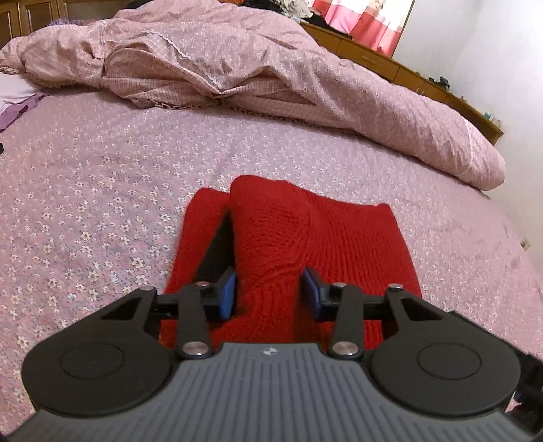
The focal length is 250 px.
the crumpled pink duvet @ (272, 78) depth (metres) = 0.495
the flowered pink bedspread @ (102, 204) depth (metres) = 0.256
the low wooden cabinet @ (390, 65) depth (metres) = 1.886
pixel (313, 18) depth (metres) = 1.829
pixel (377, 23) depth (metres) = 1.822
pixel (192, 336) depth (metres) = 0.064
